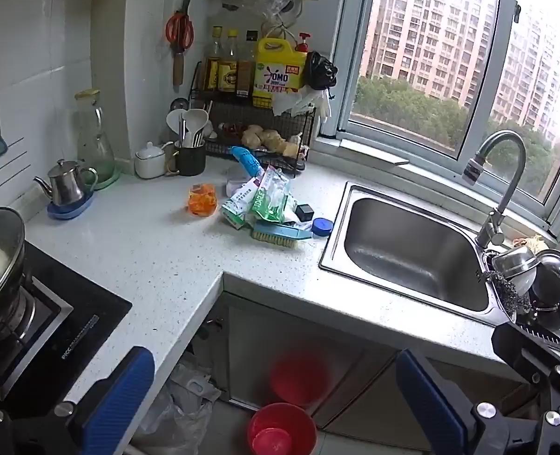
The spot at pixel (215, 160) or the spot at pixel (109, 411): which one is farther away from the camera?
spot at pixel (215, 160)
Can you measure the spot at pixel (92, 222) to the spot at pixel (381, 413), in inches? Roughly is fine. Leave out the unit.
37
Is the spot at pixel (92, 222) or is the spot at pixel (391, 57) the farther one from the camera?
spot at pixel (391, 57)
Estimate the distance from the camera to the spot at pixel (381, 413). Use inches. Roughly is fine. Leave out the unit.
26
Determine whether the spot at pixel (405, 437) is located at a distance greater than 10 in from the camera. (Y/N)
Y
